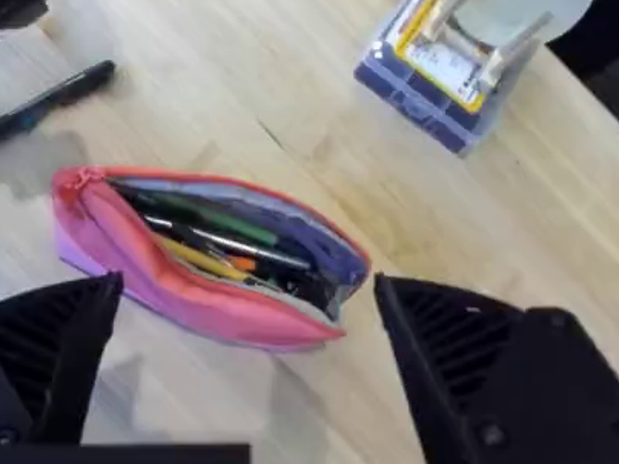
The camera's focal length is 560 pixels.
Operator: How much is the distance from the pink pouch at <244, 314> to the dark pen at <13, 123>?
Robot: 23 cm
Operator: Okay, and how long is the pink pouch at <244, 314>?
Robot: 22 cm
Operator: For the dark pen at <13, 123> and the pink pouch at <244, 314>, whose distance to the camera is larger?
Robot: the dark pen
